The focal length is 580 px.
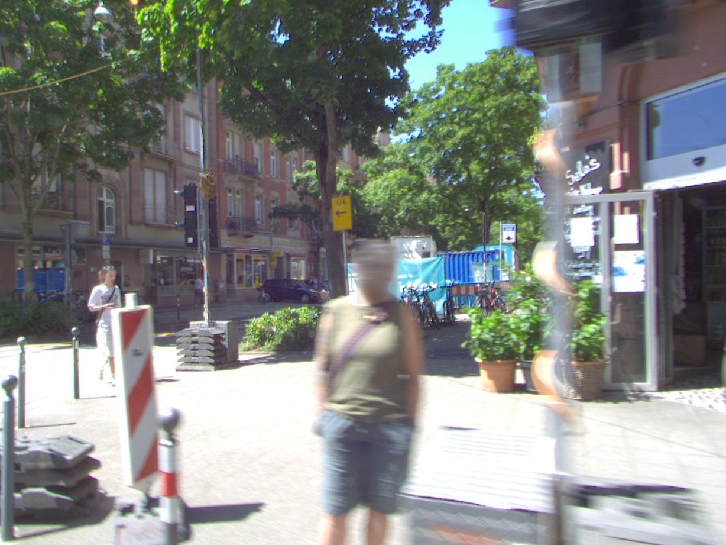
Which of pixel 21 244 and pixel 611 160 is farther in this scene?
pixel 21 244

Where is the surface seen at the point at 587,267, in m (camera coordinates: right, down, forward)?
(2.51, -0.05, 6.95)

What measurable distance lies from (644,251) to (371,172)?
4437 centimetres

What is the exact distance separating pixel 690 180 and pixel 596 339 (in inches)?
70.8

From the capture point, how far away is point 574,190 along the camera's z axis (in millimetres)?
7160

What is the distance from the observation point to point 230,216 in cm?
3606

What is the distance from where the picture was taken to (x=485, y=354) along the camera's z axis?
6978 millimetres

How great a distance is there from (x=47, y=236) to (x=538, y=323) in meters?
20.5

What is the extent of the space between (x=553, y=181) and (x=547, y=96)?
17090mm

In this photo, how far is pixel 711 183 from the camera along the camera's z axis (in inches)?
240

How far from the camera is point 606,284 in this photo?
6.73 metres

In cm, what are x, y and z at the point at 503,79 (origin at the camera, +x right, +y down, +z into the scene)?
(46, -62, 202)

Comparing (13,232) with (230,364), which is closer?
(230,364)

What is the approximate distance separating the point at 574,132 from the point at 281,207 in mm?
37514

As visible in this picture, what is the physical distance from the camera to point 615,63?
1947 millimetres

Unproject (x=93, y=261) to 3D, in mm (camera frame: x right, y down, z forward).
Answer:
(-12293, -463, 25144)

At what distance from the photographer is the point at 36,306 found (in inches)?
634

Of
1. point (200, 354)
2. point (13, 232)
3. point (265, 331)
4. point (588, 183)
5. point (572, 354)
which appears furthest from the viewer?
point (13, 232)

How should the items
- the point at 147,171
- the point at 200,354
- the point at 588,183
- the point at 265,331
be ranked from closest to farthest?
1. the point at 588,183
2. the point at 200,354
3. the point at 265,331
4. the point at 147,171

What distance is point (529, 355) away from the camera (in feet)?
21.8

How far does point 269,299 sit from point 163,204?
768cm

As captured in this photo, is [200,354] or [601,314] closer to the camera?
[601,314]

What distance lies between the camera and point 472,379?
710cm
